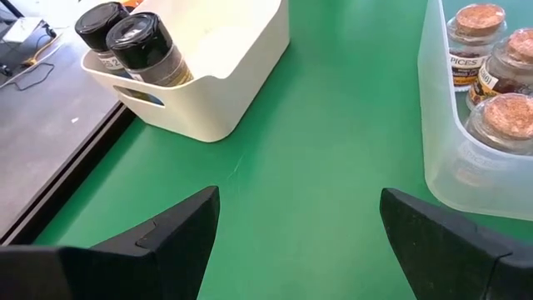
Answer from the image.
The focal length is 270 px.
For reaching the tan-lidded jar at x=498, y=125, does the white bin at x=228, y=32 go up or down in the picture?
down
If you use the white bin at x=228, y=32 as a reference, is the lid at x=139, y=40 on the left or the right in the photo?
left
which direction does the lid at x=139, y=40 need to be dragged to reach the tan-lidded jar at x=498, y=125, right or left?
right
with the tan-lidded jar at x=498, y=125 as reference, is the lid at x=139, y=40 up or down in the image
up
